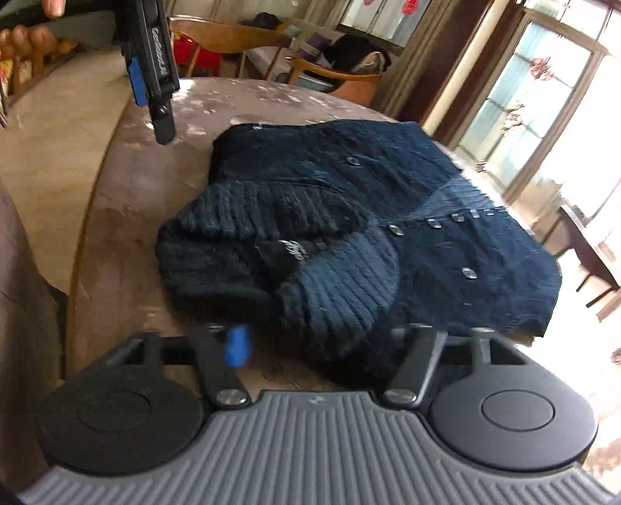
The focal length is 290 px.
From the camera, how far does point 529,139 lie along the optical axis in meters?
1.818

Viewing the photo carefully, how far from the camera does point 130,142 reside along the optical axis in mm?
277

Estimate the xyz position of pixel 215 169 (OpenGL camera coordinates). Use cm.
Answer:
(-10.0, 7.7, -26.5)

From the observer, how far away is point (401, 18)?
2.221 metres

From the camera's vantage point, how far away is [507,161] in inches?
81.16

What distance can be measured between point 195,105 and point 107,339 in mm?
395

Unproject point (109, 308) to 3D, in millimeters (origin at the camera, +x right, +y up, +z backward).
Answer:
(-131, -38, -145)

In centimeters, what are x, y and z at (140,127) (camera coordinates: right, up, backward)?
(-23.6, 16.0, -30.8)

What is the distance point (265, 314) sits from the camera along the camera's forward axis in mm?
166

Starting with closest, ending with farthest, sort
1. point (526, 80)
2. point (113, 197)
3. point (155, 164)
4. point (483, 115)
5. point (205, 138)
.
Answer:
point (113, 197) → point (155, 164) → point (205, 138) → point (526, 80) → point (483, 115)

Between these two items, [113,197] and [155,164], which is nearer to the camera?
[113,197]

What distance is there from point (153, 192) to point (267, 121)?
237 millimetres

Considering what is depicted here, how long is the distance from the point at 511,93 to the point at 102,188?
2.831 metres

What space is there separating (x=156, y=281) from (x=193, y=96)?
0.400 metres

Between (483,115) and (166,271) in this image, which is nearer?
(166,271)

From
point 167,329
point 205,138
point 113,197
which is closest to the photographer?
point 167,329

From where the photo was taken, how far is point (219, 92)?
46.4cm

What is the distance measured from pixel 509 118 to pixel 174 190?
271.4 centimetres

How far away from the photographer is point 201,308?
168 mm

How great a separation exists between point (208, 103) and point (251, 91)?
13.2 centimetres

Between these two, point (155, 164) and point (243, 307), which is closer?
point (243, 307)

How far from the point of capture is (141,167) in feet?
0.821

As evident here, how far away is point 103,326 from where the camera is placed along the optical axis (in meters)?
0.135
